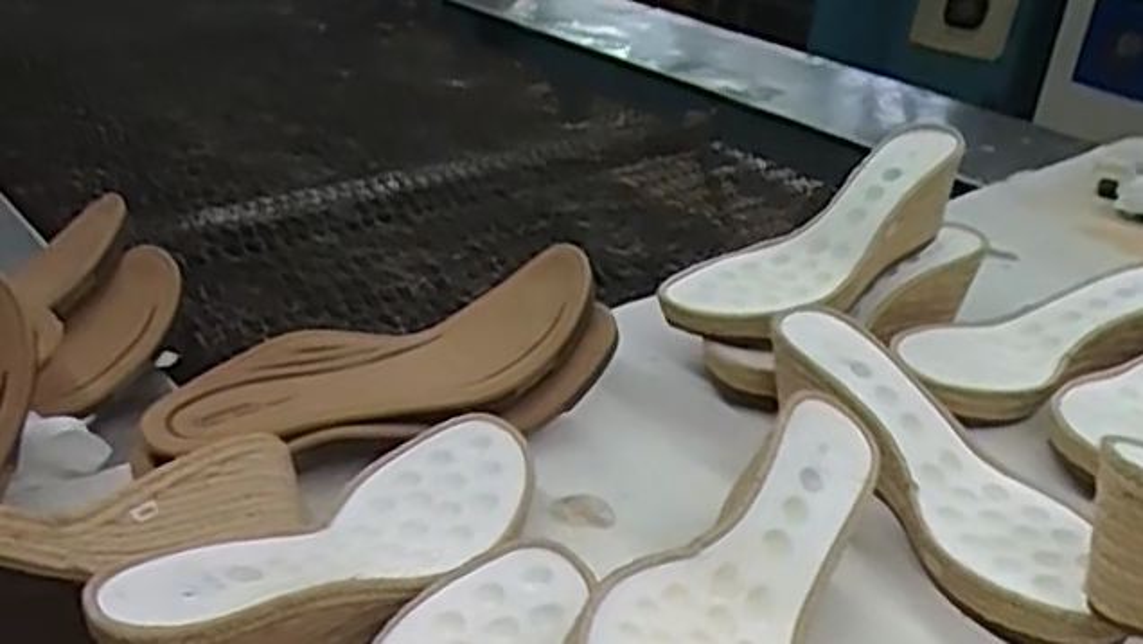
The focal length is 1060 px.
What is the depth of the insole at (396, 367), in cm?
57.4
